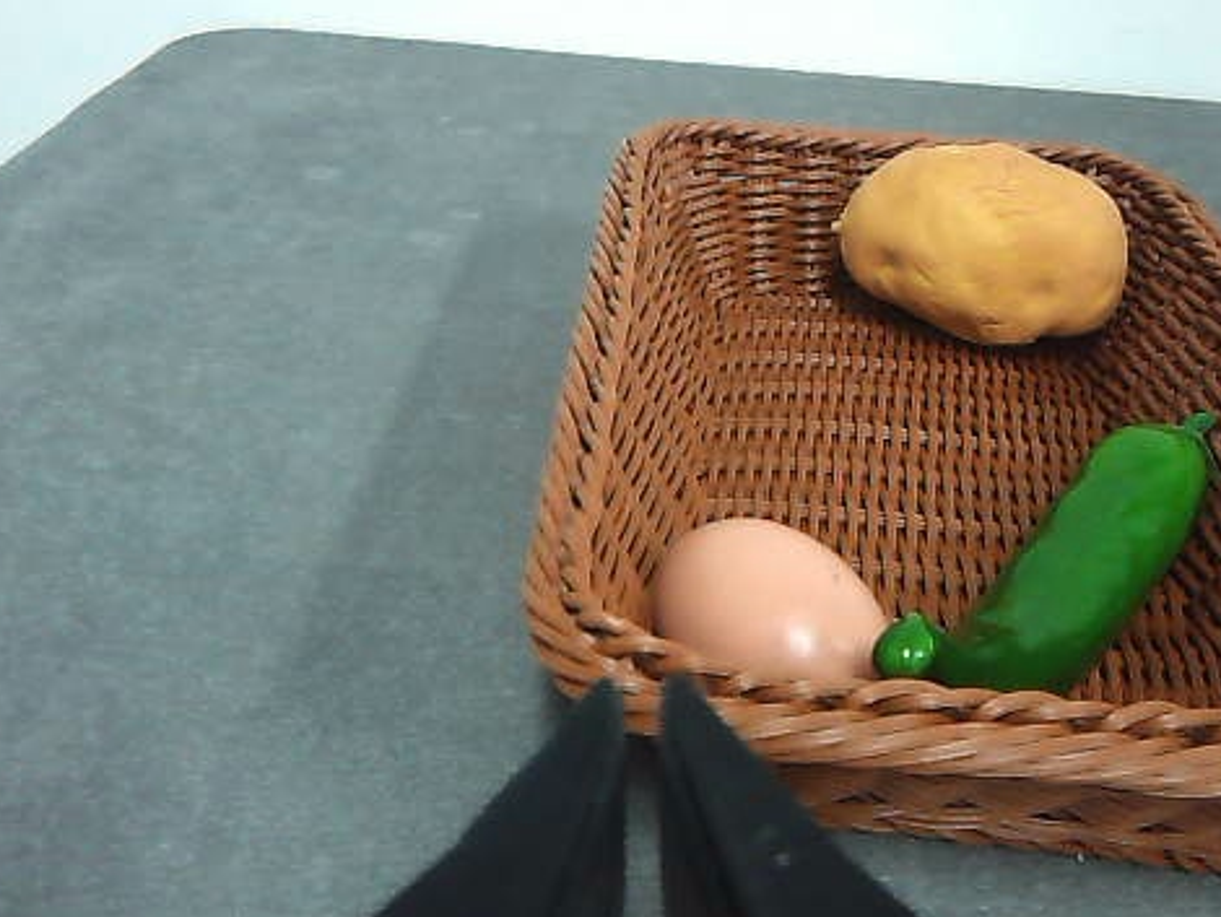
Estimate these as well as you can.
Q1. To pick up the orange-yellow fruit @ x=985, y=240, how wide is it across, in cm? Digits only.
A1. 6.3

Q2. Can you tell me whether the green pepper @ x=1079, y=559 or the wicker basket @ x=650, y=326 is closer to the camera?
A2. green pepper

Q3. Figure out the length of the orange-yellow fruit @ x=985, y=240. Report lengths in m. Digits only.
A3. 0.092

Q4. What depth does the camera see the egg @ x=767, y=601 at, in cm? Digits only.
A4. 24.1

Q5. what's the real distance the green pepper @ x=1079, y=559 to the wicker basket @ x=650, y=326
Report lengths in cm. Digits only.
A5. 12.7

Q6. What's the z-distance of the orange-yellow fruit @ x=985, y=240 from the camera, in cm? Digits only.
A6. 37.0

